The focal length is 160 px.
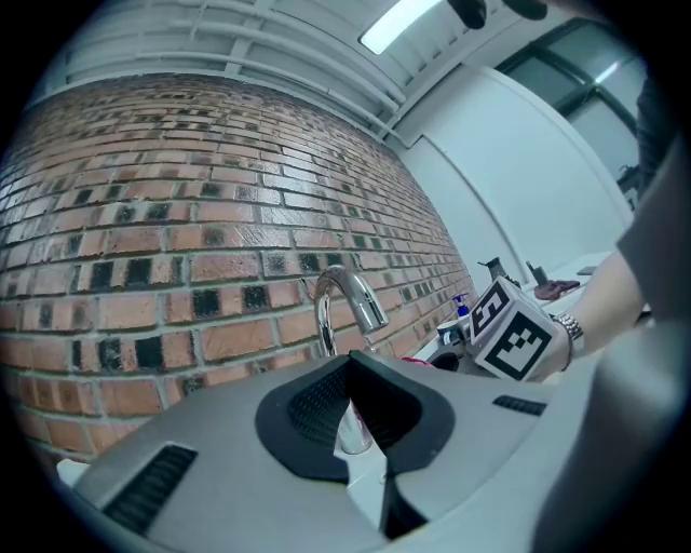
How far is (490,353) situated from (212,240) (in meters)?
0.407

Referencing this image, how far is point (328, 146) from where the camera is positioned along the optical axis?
644 millimetres

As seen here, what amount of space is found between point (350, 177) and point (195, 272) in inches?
24.71

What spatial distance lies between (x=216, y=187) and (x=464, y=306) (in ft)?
2.187

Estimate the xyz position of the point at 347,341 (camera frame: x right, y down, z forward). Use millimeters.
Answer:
(-1, 139, 319)

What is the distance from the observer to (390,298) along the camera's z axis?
450mm

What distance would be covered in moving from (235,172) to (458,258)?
1.381m

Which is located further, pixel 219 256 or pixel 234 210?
pixel 234 210

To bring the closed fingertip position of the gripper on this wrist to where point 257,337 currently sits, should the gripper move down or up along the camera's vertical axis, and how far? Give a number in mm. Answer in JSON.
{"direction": "down", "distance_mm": 47}

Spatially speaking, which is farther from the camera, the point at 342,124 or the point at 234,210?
the point at 342,124

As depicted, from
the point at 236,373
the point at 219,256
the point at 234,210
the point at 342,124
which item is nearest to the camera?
the point at 236,373

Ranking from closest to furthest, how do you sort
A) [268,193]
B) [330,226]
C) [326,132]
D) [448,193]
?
[268,193]
[330,226]
[326,132]
[448,193]

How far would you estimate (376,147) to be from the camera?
1148mm

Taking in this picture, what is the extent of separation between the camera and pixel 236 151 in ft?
1.100

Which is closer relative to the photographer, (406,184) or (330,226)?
(330,226)

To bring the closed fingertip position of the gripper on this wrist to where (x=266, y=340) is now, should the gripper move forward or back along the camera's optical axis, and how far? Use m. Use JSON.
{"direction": "forward", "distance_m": 0.125}

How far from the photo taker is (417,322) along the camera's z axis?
0.483m

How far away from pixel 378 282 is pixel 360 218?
22.6 cm

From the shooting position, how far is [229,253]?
0.250 meters

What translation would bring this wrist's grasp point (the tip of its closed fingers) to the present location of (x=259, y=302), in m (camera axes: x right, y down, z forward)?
(-0.156, -0.005, 0.143)

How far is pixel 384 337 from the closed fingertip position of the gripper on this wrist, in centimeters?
30.3

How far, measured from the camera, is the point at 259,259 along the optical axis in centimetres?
28.1

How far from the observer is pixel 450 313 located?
66.0 cm

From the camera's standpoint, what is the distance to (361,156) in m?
0.823

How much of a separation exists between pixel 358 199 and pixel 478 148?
1338mm

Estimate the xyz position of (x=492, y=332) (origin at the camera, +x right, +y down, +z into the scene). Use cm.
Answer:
(12.4, 5.0, 10.8)

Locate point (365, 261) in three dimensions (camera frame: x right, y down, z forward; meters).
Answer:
(0.049, -0.034, 0.450)
